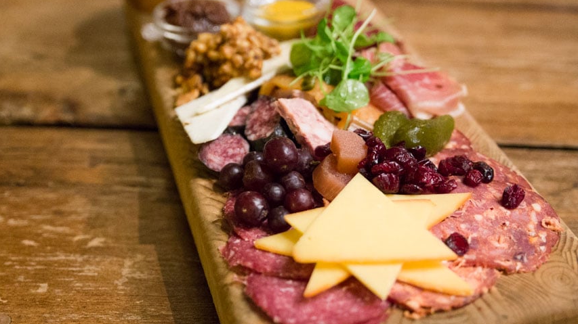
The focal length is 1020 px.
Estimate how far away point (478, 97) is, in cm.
76.1
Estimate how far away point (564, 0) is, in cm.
91.4
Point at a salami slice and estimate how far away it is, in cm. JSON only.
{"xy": [315, 308], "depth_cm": 50.7}
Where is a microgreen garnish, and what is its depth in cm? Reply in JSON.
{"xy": [340, 58], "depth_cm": 65.9}
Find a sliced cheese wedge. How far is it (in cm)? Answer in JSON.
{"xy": [366, 231], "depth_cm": 52.3}
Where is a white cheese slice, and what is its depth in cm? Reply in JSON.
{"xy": [225, 101], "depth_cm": 65.3}
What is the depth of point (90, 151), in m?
0.696
